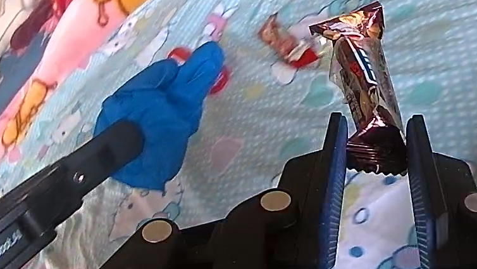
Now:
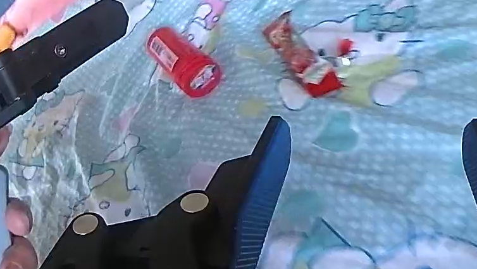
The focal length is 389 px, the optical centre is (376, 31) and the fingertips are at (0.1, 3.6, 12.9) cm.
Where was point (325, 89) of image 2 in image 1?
[305, 62]
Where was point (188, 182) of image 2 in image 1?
[209, 158]
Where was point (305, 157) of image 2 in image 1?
[295, 115]
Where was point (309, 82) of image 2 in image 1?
[293, 60]
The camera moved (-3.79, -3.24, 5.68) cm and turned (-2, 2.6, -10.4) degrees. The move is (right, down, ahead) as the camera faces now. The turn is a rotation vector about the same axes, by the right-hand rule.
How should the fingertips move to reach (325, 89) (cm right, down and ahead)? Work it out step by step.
In image 1: (305, 62)
Lens distortion: small
With the camera's turn undone = (305, 62) rotated by (2, -2.6, 10.4) degrees = (284, 34)
Shift in y = 34 − 89 = -55 px
Pixels from centre = 34 − 31 = 3 px
Depth = (focal length × move down − pixels from centre × move ahead) / shift = (389 × (-3.24) − 3 × 5.68) / (-55) = (-1260.36 − 17.04) / (-55) = -1277.4 / (-55) = 23.2 cm
Right of the camera = (x − centre x) × depth / focal length = (325 − 376) × 23.2 / 389 = -3.0 cm
Down from the camera = (y − centre y) × depth / focal length = (89 − 31) × 23.2 / 389 = 3.5 cm
From the fingertips = (right, down, depth) − fingertips = (-3.0, 3.5, 23.2) − (0.1, 3.6, 12.9) = (-3.1, -0.1, 10.3) cm
Would the fingertips close on that exact spot? no
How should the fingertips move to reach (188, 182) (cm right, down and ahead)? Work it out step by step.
In image 1: (209, 158)
Lens distortion: too large to triangulate
Estimated depth ≈ 21.0 cm
Right of the camera ≈ -11.8 cm
Down from the camera ≈ 9.4 cm
From the fingertips = (right, down, depth) − fingertips = (-11.8, 9.4, 21.0) − (0.1, 3.6, 12.9) = (-11.9, 5.8, 8.1) cm
Would the fingertips close on that exact spot? no
